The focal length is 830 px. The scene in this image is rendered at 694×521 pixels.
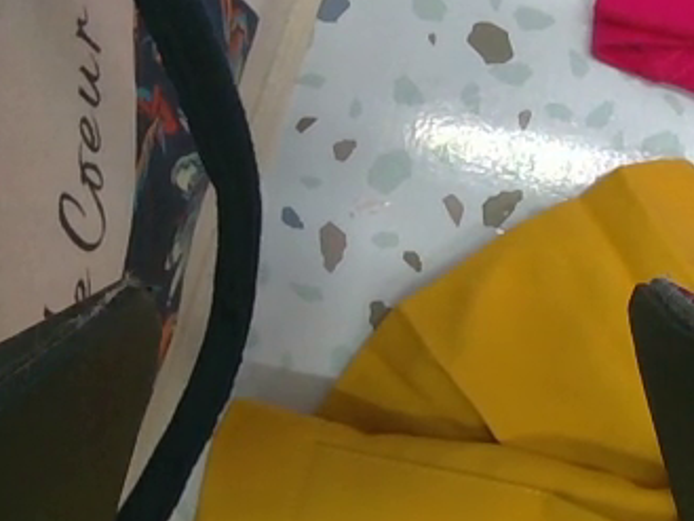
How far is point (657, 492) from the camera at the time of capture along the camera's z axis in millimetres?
295

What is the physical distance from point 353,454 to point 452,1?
0.192m

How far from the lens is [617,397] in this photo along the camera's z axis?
1.022ft

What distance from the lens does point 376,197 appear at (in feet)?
1.174

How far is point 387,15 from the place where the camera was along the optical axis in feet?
1.162

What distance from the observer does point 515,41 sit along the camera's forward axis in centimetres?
34.5

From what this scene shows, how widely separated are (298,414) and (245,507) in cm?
4.0

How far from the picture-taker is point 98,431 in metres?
0.125

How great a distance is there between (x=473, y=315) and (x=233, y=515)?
0.389ft

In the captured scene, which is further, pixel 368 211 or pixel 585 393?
pixel 368 211

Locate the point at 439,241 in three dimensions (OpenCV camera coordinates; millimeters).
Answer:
(40, -8, 354)

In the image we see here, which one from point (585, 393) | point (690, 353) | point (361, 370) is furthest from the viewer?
point (361, 370)

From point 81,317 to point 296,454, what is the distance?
0.683 ft

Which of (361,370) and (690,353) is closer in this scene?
(690,353)

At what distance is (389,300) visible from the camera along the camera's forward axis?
35.8cm

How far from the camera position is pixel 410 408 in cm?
34.1

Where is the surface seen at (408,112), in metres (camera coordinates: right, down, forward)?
(0.027, -0.064, 0.354)

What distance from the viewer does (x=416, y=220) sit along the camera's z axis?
35.5 cm

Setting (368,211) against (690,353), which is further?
(368,211)

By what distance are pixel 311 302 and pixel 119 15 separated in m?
0.200

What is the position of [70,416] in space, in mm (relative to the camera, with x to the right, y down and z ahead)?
(-37, 21, 115)

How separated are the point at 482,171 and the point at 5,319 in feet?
0.768

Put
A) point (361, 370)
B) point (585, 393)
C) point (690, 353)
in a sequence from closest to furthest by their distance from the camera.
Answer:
point (690, 353), point (585, 393), point (361, 370)
